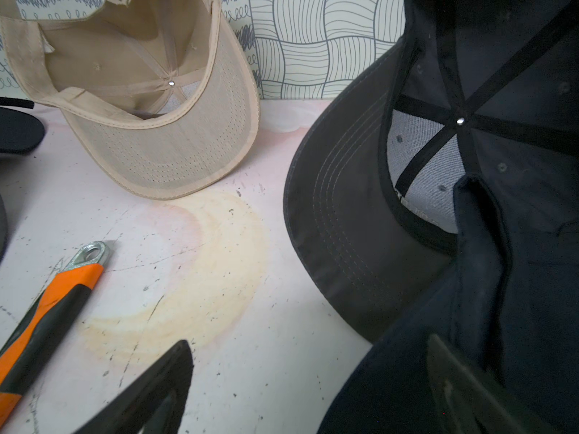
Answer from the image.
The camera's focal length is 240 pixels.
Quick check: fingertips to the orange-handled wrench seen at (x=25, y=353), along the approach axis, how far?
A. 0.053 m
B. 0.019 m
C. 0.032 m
C.
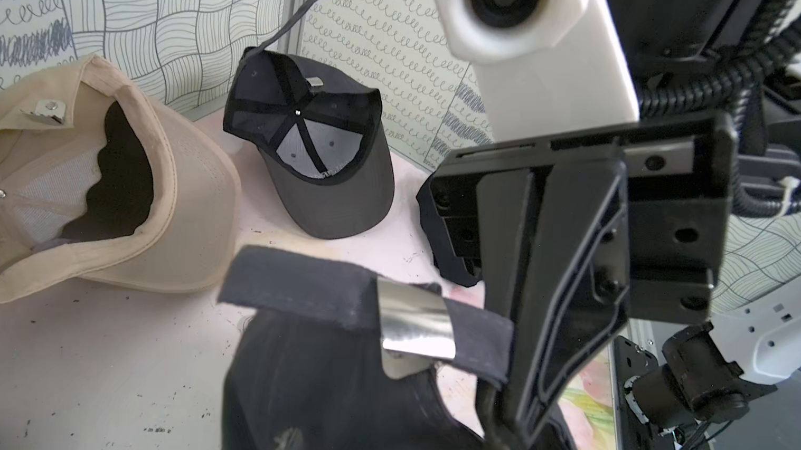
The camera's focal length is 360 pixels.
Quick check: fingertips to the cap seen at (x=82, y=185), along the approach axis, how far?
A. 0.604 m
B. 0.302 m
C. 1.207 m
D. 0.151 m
B.
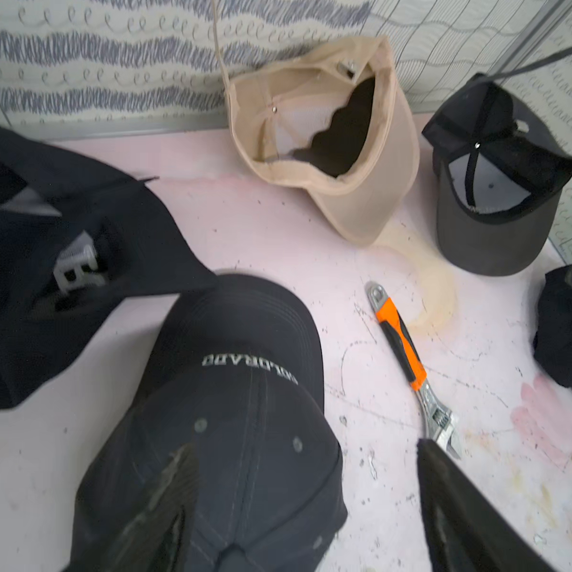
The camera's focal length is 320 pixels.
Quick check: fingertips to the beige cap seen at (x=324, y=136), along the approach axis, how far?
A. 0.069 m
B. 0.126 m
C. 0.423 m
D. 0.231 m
C.
